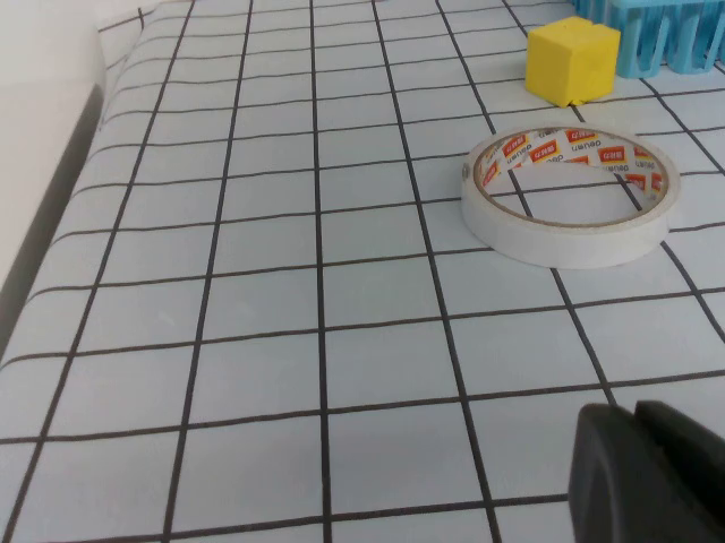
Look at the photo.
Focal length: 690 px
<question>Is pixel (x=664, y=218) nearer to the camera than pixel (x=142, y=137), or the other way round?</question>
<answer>pixel (x=664, y=218)</answer>
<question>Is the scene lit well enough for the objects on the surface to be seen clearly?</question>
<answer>Yes, the scene is lit well enough for the objects to be seen clearly.</answer>
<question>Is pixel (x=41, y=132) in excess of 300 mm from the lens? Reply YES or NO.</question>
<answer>YES.</answer>
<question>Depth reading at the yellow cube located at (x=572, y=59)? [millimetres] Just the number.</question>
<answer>369</answer>
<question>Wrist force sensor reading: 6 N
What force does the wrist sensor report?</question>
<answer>The wrist sensor reports a force of 6 N.</answer>
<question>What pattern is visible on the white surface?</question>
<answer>The white surface is marked with a grid of black lines.</answer>
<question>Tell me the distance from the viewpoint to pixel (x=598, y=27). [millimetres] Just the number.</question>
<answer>380</answer>
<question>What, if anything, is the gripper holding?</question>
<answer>Nothing visible</answer>
